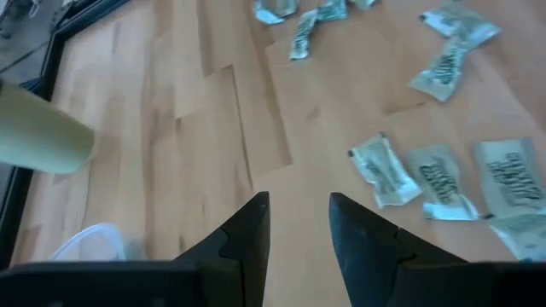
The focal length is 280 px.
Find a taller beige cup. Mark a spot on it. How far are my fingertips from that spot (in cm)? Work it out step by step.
Where the fingertips would meet: pixel (301, 204), depth ≈ 11.0 cm
Taller beige cup: pixel (46, 141), depth ≈ 33.3 cm
Ahead = object depth − fingertip depth = 33.3 − 11.0 = 22.3 cm
Right of the fingertips ≈ -28.9 cm
Down from the fingertips ≈ -3.7 cm
Distance = √(ahead² + right² + down²) = √(22.3² + (-28.9)² + (-3.7)²) = 36.7 cm
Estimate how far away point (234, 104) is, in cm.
30.9
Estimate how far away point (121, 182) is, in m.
0.335
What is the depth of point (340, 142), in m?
0.243
